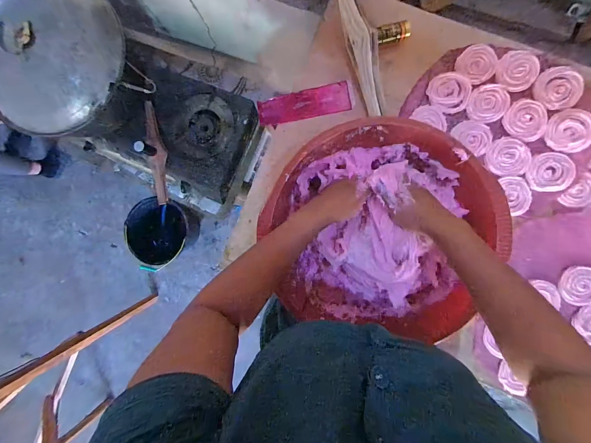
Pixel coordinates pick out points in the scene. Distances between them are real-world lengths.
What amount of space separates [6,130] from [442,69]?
2.253 m

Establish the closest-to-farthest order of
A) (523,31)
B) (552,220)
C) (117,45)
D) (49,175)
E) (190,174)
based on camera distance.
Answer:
(552,220) < (523,31) < (117,45) < (190,174) < (49,175)

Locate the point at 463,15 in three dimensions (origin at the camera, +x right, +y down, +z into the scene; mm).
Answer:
(383, -471, 655)

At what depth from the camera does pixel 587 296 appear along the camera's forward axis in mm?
546

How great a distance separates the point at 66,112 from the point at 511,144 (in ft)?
3.651

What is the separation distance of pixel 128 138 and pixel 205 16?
0.497m

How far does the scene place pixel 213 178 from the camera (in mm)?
1050

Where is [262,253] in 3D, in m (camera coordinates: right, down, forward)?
(-0.051, 0.049, 0.440)

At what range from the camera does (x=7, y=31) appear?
2.500 ft

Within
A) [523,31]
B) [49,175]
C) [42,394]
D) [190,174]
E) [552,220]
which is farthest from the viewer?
[49,175]

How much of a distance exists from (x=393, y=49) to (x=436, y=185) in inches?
11.82

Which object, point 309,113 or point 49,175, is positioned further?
point 49,175

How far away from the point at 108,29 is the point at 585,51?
3.957ft

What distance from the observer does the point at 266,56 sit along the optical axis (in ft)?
3.664

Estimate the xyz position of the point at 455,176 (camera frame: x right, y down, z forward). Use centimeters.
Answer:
(27.4, -7.7, 49.1)

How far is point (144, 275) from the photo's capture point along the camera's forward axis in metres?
1.950

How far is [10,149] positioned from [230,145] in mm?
1715

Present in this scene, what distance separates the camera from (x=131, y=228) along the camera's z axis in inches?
57.43

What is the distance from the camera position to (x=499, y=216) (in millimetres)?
446

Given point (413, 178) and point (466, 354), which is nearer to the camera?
point (413, 178)

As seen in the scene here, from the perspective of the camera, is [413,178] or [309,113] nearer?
[413,178]

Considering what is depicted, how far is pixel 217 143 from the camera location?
102.9cm

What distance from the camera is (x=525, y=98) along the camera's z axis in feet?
1.839
